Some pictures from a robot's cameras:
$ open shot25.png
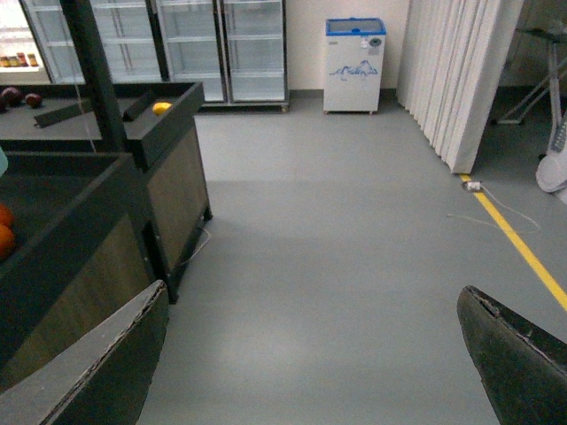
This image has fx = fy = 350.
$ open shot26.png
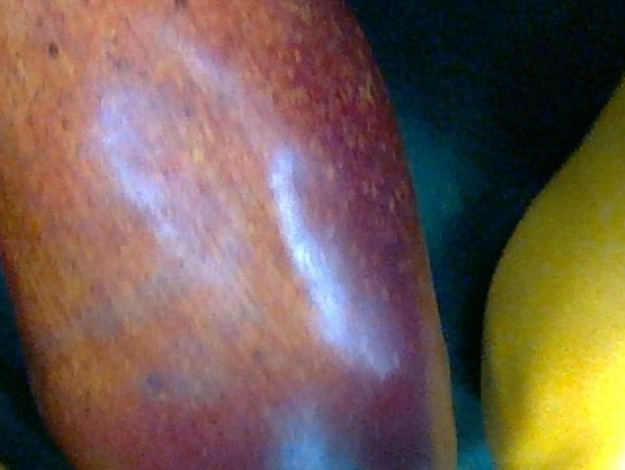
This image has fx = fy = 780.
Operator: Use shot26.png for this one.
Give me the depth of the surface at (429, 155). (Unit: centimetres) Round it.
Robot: 15
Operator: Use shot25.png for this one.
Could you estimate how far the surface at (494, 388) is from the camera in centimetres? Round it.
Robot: 8
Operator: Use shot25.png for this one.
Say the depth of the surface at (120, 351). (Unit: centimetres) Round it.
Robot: 7
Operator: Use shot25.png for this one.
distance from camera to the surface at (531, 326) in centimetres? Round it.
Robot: 8
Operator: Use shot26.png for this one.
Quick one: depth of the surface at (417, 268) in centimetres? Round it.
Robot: 11
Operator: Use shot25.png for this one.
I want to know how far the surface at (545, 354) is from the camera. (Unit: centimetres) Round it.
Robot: 7
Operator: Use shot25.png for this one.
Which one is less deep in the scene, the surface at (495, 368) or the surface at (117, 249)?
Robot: surface at (495, 368)
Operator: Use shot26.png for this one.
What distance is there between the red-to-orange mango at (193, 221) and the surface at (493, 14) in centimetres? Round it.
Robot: 8
